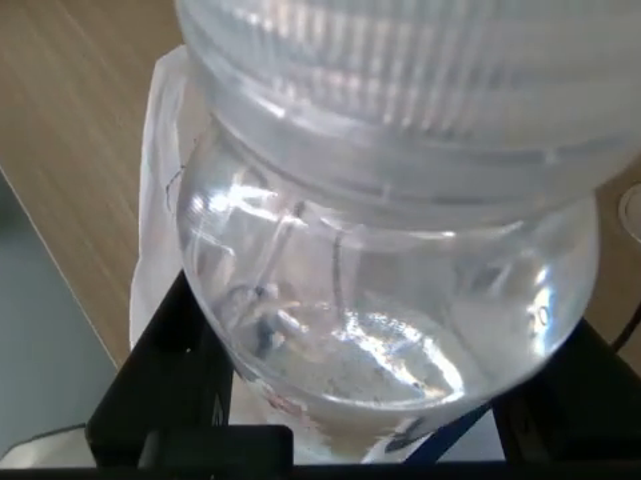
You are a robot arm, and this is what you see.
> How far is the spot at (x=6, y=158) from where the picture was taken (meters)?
0.383 m
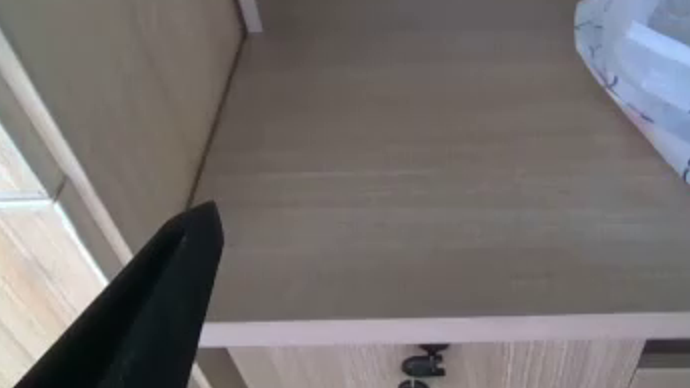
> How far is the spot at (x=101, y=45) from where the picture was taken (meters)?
0.381 m
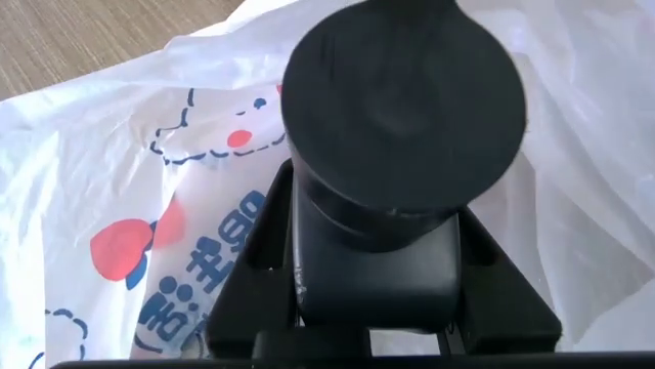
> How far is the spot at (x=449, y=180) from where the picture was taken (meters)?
0.048 m
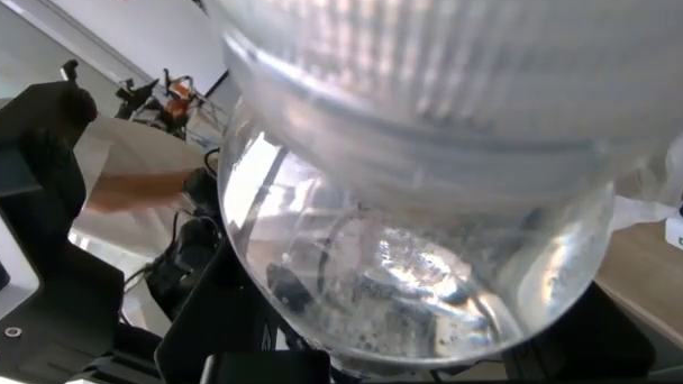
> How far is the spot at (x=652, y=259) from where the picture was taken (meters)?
0.464 m
